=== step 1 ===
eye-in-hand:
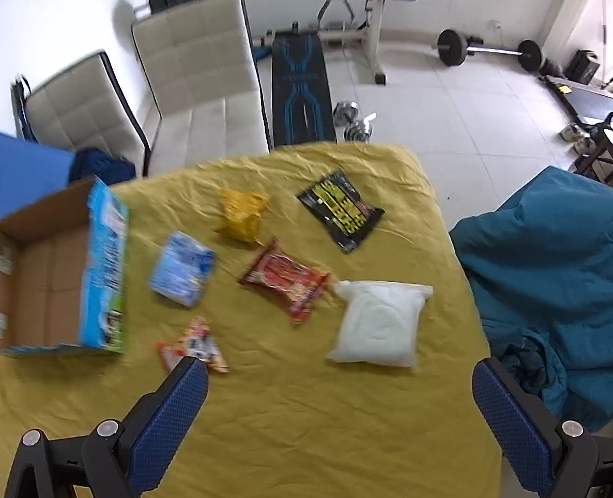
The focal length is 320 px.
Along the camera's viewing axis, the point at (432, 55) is 184 centimetres out.
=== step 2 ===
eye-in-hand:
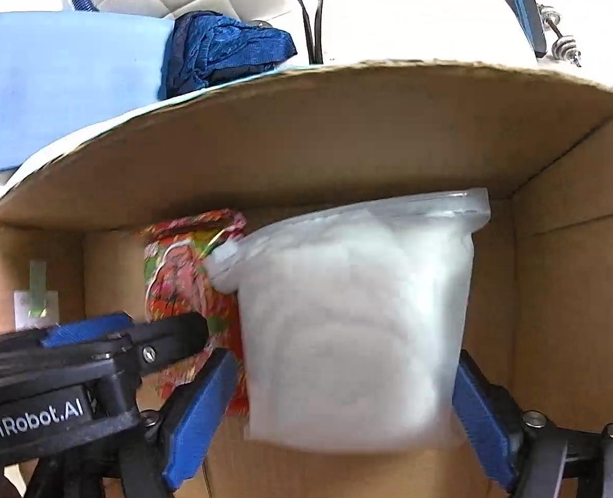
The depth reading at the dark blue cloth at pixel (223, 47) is 48 centimetres.
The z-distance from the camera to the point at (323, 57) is 49 centimetres.
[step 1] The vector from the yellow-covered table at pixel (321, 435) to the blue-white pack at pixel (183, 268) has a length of 28 centimetres.
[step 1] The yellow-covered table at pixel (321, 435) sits 33 centimetres from the camera.
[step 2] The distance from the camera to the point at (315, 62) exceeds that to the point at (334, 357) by 39 centimetres.
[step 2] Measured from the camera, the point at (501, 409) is 7 centimetres away.
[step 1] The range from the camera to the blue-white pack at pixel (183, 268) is 42 centimetres.
